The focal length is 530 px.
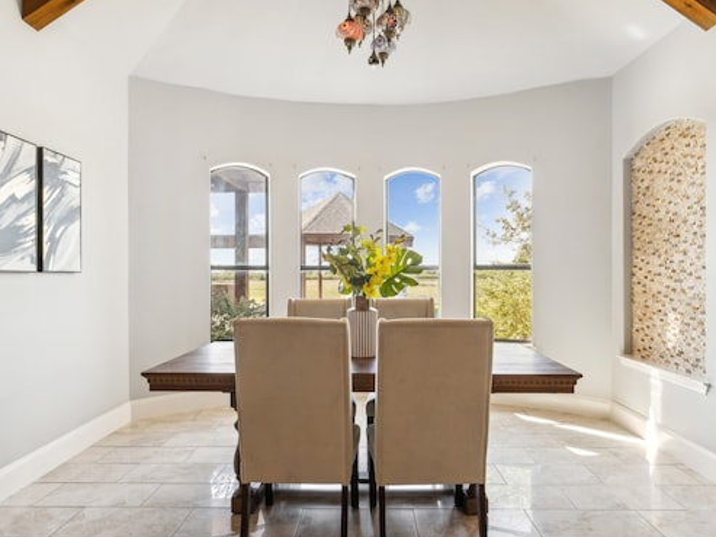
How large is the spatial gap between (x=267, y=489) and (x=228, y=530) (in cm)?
32

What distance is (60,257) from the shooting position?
327cm

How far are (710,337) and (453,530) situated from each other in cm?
193

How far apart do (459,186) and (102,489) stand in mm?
3571

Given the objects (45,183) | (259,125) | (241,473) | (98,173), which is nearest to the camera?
(241,473)

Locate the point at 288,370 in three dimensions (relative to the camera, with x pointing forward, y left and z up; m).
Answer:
(2.07, 0.27, -0.40)

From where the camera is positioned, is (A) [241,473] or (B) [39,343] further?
(B) [39,343]

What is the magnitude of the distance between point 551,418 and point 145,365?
3.30 meters

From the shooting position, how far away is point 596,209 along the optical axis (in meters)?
4.33

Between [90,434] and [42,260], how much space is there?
1.29 meters

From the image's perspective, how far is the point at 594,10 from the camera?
11.7 ft

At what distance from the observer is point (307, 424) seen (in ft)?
6.95

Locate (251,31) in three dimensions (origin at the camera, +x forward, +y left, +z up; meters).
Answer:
(4.02, 0.81, 1.81)

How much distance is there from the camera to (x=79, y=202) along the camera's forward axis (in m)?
3.50

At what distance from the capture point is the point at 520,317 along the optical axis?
4.74 meters

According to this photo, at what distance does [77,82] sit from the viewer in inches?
138

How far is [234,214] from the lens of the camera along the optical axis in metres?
4.84

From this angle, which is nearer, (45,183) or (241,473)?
(241,473)

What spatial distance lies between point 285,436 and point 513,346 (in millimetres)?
1563

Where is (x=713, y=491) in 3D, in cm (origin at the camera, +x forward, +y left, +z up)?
(286, -191, -120)

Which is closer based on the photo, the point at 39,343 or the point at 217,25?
the point at 39,343

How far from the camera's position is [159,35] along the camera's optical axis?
3850 millimetres

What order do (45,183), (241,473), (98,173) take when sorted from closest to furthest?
(241,473) < (45,183) < (98,173)
